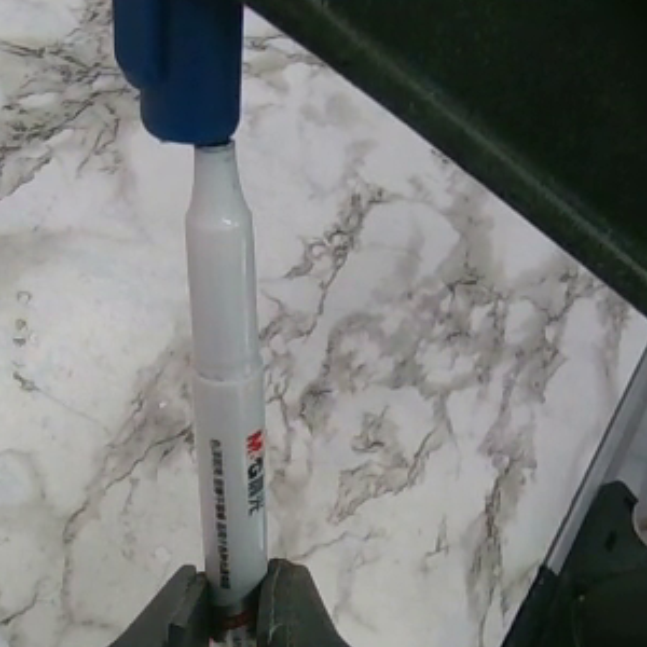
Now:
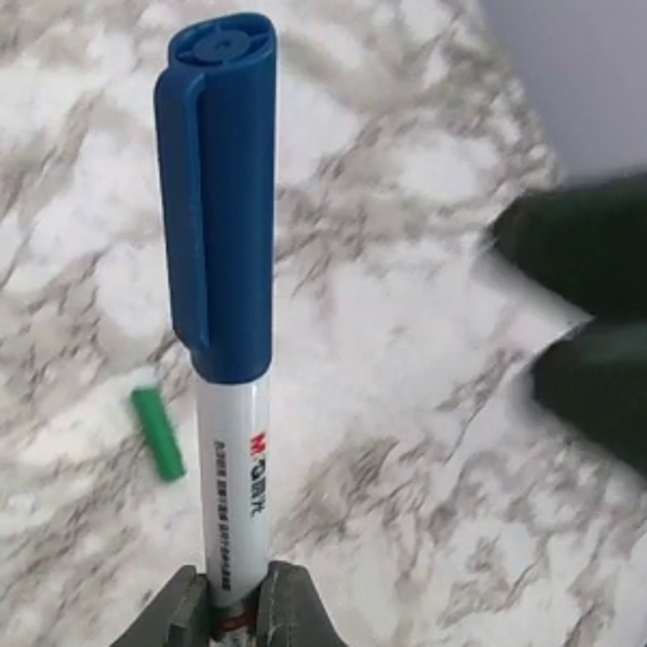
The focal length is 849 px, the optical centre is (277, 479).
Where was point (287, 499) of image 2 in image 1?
[115, 417]
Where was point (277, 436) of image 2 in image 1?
[93, 346]
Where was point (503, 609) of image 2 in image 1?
[406, 487]
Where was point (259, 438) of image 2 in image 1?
moved
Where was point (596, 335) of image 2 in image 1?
moved
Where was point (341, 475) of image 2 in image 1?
[179, 375]
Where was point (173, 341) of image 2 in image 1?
out of view
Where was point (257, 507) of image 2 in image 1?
moved
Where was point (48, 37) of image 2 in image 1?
out of view
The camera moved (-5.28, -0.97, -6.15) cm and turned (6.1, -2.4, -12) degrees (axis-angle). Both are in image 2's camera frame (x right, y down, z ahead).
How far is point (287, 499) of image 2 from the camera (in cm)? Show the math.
Same point in image 1: (115, 417)
Lens distortion: small
With the camera's turn undone = (115, 417) rotated by (-6.1, 2.4, 12) degrees = (159, 479)
Disparity in x = 159 - 287 = -128 px
Pixels from centre = 159 - 277 = -118 px
Depth = (focal length × move right - pixels from centre × move ahead) / disparity = (849 × (-5.28) - (-118) × (-6.15)) / (-128) = (-4482.72 - 725.7) / (-128) = -5208.42 / (-128) = 40.7 cm
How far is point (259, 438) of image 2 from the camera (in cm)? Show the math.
Same point in image 1: it moved, so can't triangulate
Estimated depth ≈ 11.9 cm
